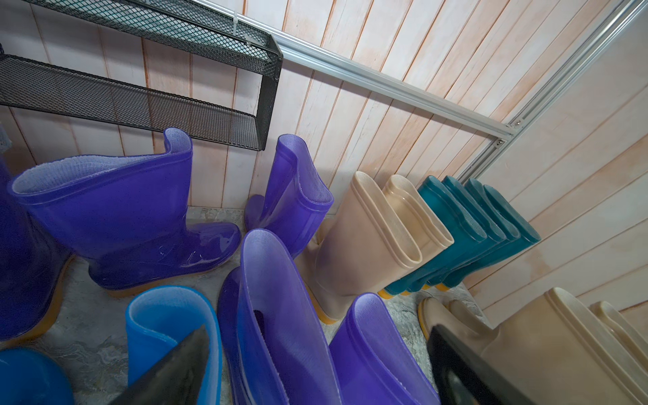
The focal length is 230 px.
1. From the camera's view, to catch the purple boot seen at [109, 204] before it topples sideways into the beige rain boot seen at [426, 228], put the support on its right or left side?
right
2. With fake shallow focus locked on the nearest part of the scene, which of the purple boot seen at [109, 204] or the beige rain boot seen at [426, 228] would look softer?
the beige rain boot
3. To touch the purple boot seen at [109, 204], would the camera have to travel farther than the beige rain boot seen at [426, 228] is from it?
no
4. Hit the purple boot seen at [109, 204] sideways toward the nearest side edge of the frame. Which way is that, right or left?
left
